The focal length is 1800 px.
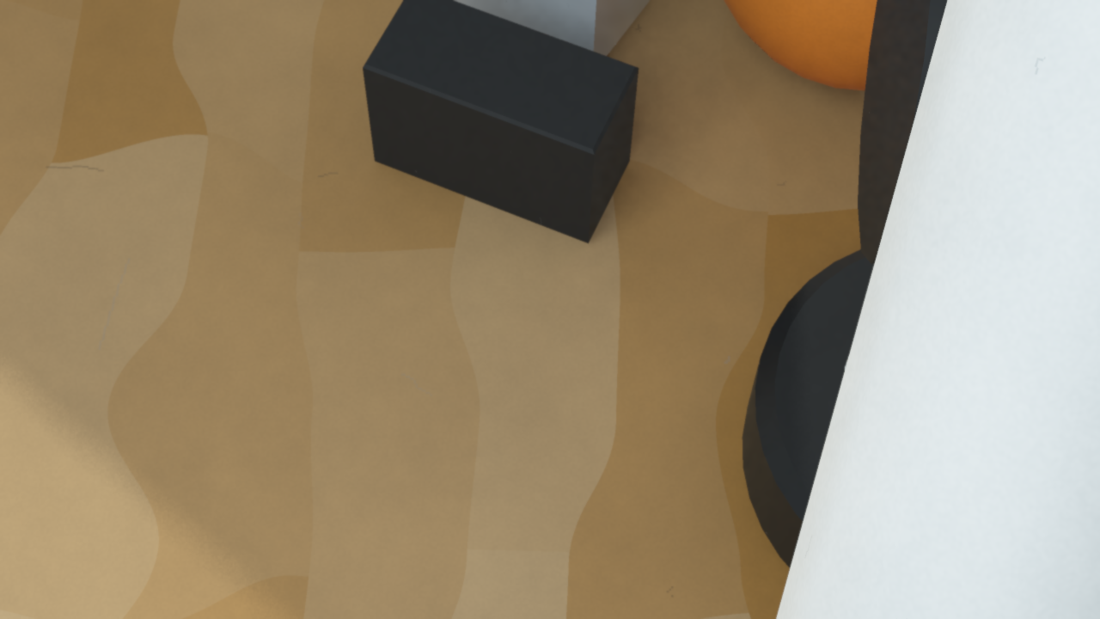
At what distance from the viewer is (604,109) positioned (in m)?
0.431

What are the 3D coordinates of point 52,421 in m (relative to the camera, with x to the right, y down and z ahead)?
(-0.121, 0.027, 0.437)

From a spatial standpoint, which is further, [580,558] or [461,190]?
[461,190]

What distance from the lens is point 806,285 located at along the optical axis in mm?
421

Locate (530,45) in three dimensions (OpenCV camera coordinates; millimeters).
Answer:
(-5, -64, 439)

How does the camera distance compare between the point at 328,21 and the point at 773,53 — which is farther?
the point at 328,21

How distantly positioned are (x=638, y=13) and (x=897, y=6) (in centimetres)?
20.2

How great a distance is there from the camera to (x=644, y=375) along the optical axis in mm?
445

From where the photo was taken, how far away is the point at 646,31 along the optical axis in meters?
0.495

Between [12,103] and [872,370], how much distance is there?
330 mm

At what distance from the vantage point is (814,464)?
39.6 centimetres

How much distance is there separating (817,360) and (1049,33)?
0.220m

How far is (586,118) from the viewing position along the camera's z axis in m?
0.429

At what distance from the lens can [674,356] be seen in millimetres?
448

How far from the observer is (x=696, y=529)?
16.77 inches

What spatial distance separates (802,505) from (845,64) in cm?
11.9

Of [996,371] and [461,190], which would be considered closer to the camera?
[996,371]
